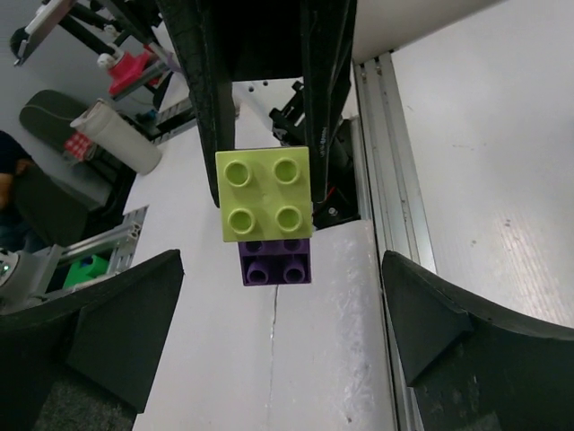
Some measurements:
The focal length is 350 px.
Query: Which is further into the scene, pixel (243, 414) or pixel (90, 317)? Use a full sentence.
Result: Of pixel (243, 414) and pixel (90, 317), the one with the larger depth is pixel (243, 414).
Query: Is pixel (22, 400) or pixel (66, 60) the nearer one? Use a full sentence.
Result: Out of pixel (22, 400) and pixel (66, 60), closest to the camera is pixel (22, 400).
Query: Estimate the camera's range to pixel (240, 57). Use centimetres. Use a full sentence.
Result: From the lens, pixel (240, 57) is about 17.4cm away.
